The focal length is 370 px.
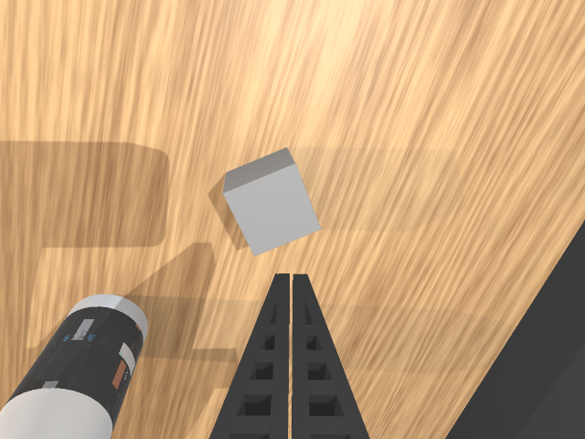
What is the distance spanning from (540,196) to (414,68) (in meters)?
0.144

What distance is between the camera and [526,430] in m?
0.479

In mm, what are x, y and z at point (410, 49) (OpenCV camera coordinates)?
(73, -104, 225)

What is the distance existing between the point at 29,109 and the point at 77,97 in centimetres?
2.8

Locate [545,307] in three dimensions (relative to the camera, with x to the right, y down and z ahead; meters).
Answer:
(0.340, 0.119, 0.493)

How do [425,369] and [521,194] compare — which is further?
[425,369]

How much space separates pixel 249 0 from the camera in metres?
0.204

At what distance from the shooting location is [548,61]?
0.239 metres

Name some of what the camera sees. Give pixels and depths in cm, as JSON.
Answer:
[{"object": "bottle", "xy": [79, 374], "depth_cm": 19.9}, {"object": "block", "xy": [270, 201], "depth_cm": 20.6}]

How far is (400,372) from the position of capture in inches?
13.04

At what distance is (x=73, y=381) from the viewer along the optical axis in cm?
19.4

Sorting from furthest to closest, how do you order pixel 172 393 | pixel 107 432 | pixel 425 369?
pixel 425 369
pixel 172 393
pixel 107 432

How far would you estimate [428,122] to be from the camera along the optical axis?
0.244 m

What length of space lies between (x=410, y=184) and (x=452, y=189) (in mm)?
33

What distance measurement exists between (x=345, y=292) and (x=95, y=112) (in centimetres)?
21.2

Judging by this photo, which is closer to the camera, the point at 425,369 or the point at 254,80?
the point at 254,80

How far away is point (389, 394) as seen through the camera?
0.341 meters

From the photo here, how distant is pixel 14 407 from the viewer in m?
0.178
